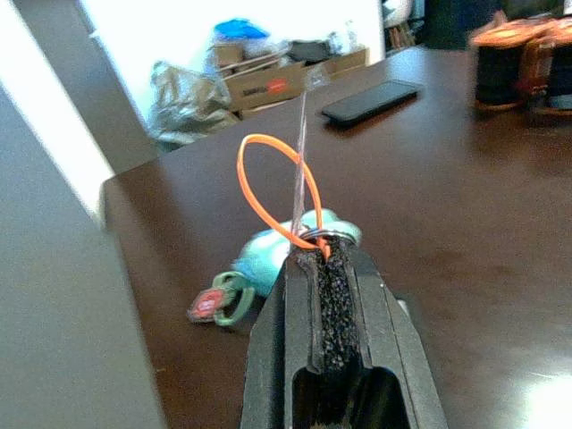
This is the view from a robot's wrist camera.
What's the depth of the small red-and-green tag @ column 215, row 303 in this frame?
About 10.8 inches
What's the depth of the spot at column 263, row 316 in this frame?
About 3.0 inches
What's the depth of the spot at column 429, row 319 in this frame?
About 9.1 inches
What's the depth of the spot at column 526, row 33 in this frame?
About 16.7 inches
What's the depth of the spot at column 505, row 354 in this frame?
About 7.9 inches
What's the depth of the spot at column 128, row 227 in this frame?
About 17.7 inches
